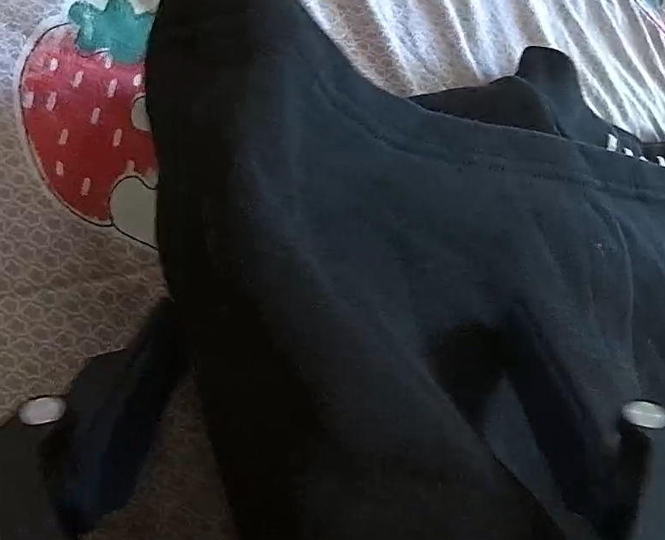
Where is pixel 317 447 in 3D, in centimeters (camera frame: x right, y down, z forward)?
(-0.3, 3.0, 8.4)

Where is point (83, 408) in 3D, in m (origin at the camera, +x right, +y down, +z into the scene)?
(-0.041, 0.024, 0.078)

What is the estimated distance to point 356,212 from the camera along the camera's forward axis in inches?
4.98

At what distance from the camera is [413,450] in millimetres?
83

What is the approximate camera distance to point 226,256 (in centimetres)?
9.5

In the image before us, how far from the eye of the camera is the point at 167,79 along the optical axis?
0.339ft

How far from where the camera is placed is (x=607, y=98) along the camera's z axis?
0.232m

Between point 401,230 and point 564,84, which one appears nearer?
point 401,230

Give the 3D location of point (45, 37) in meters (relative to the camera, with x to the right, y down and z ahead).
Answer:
(-0.082, -0.062, 0.122)

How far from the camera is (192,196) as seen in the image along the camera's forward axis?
0.327 feet

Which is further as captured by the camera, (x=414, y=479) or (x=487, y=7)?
(x=487, y=7)

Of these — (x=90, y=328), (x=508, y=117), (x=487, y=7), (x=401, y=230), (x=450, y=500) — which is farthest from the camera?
(x=487, y=7)

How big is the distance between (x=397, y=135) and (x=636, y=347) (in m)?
0.104

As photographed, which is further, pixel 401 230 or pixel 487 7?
pixel 487 7

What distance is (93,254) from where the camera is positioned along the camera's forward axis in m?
0.114

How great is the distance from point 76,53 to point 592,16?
0.276 m

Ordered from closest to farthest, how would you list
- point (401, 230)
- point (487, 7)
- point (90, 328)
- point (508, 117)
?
point (90, 328)
point (401, 230)
point (508, 117)
point (487, 7)

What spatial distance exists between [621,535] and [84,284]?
113mm

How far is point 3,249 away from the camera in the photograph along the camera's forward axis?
0.344ft

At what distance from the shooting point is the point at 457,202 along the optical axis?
140 millimetres

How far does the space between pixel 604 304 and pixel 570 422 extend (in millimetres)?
85

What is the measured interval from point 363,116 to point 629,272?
0.345 ft

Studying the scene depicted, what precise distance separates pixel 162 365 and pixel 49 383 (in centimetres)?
3.0
